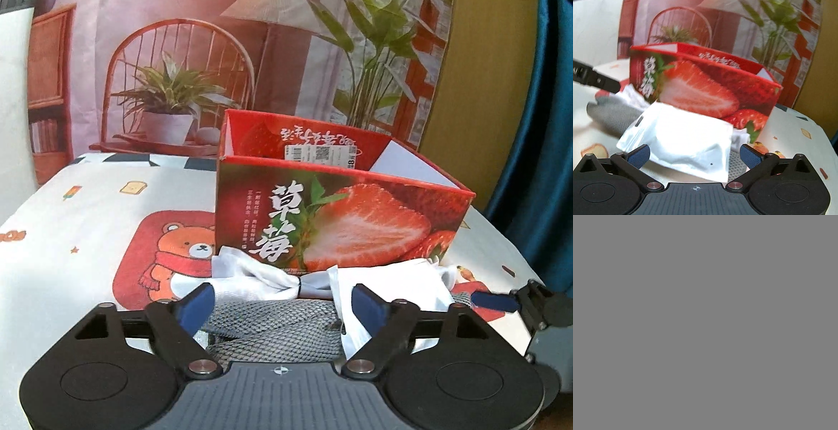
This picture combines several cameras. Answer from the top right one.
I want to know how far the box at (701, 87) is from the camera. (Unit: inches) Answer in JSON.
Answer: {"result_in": 9.5}
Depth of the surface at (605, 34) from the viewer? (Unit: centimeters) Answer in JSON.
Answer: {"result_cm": 84.6}
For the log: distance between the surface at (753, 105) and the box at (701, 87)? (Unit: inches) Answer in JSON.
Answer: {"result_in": 3.8}
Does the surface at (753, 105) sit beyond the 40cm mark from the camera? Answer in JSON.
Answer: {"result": false}
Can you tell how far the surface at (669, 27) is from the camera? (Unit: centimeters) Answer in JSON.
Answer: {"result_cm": 68.2}
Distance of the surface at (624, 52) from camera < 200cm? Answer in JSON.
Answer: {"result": true}
